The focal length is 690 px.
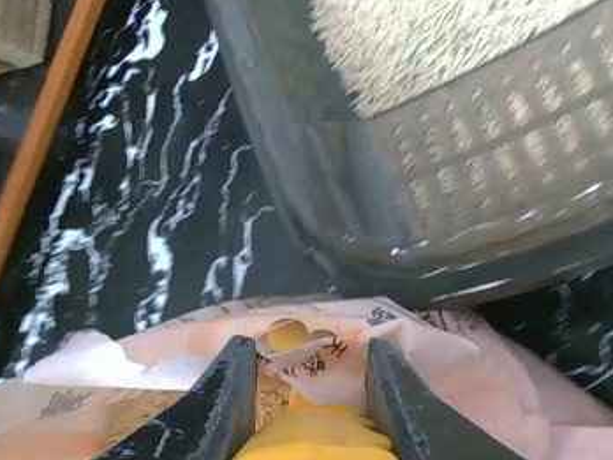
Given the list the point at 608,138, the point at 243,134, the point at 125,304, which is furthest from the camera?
the point at 125,304

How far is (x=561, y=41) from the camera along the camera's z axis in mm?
216

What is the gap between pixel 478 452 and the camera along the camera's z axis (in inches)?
3.36

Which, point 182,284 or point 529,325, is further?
point 182,284

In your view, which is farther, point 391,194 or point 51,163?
point 51,163

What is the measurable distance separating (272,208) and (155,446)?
0.925 ft

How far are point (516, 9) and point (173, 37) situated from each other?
8.90 inches

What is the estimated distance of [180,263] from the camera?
0.398m

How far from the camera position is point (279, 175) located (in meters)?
0.250

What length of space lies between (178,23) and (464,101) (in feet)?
0.830

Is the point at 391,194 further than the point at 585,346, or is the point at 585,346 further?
the point at 585,346

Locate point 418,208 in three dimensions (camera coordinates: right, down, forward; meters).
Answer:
(0.037, -0.007, 0.226)

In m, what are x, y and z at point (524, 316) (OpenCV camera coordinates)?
(0.091, 0.036, 0.285)

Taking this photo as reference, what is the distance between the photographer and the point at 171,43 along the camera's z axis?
43.1 centimetres

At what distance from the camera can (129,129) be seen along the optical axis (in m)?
0.440

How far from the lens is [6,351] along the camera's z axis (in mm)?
477

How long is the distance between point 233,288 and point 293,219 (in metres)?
0.132

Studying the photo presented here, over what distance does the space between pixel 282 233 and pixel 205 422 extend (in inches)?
10.41

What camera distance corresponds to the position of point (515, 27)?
28.1 cm

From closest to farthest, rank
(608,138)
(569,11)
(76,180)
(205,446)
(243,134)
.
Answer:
(205,446) → (608,138) → (569,11) → (243,134) → (76,180)

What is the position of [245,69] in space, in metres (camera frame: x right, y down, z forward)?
(-0.023, -0.060, 0.265)

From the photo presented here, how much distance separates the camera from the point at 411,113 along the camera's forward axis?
0.787ft

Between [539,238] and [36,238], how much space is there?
37.1 centimetres
